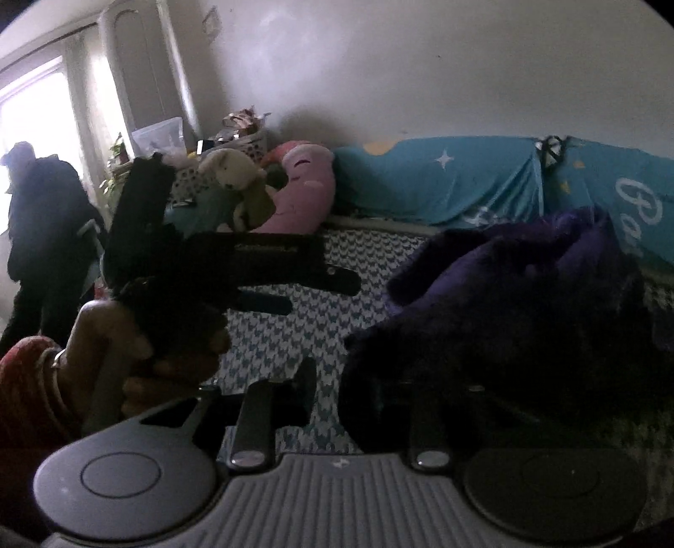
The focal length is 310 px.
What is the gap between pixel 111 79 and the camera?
1.00m

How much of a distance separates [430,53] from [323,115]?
0.38m

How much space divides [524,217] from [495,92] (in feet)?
0.83

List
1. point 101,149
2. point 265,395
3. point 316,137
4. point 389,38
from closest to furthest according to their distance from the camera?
point 265,395 → point 389,38 → point 316,137 → point 101,149

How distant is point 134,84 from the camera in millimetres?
1073

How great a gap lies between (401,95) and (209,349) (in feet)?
2.17

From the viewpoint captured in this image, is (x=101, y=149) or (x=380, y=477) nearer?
(x=380, y=477)

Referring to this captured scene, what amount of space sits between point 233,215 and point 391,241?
17.25 inches

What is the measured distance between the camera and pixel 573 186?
35.6 cm

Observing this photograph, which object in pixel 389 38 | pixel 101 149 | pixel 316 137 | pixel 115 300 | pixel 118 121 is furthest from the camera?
pixel 101 149

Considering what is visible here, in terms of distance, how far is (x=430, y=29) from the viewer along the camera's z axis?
0.45 metres

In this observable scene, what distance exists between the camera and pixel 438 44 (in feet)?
1.51

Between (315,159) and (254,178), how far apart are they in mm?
164

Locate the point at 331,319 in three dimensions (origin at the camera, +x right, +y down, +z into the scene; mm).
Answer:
(-9, 38, 435)

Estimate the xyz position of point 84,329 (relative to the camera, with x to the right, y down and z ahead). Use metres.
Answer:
(-0.160, 0.024, 0.151)

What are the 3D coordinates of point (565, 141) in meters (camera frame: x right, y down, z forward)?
(0.361, -0.240, 0.361)

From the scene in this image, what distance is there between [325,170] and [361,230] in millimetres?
169

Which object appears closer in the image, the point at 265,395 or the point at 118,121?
the point at 265,395

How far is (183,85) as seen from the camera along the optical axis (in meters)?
1.31

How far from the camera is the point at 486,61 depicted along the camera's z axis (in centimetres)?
41.9

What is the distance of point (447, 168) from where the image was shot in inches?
20.59

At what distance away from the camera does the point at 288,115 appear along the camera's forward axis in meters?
0.89

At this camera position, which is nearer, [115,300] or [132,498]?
[132,498]
